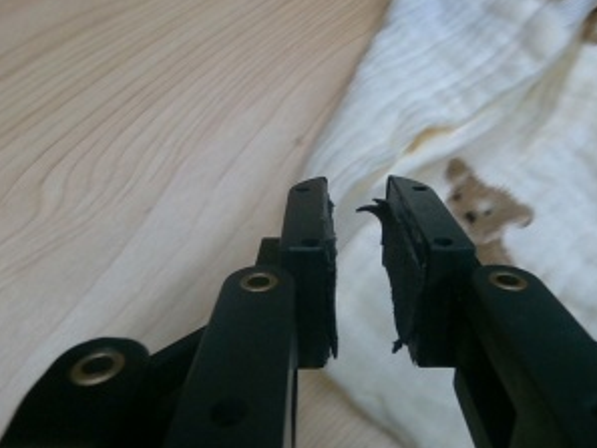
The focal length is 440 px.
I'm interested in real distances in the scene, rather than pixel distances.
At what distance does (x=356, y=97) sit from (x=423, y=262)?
115 millimetres

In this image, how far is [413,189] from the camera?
99 millimetres

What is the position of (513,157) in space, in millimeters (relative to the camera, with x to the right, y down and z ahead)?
(91, -28, 179)

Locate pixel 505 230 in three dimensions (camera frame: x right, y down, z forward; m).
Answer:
(0.082, 0.002, 0.167)

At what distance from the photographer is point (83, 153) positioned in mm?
165

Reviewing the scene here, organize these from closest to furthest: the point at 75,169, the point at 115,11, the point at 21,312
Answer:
the point at 21,312
the point at 75,169
the point at 115,11

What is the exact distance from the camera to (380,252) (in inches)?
6.25

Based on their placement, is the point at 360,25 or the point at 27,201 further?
the point at 360,25

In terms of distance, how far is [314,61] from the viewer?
192 millimetres

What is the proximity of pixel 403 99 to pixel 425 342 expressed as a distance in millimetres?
116

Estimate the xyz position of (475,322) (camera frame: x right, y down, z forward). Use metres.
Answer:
(0.029, 0.016, 0.069)

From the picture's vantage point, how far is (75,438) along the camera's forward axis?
0.050 metres

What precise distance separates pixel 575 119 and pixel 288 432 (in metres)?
0.191

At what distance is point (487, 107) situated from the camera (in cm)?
17.9

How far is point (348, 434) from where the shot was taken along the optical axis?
0.441ft

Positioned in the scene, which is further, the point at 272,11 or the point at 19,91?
the point at 272,11

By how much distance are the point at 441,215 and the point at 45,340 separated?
12.4cm

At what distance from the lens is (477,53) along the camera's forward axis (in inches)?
7.11

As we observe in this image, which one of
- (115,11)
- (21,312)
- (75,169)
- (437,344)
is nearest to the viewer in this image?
(437,344)

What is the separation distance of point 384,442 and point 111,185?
5.01 inches

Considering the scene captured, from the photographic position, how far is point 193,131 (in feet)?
0.565

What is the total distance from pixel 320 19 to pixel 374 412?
0.169 meters
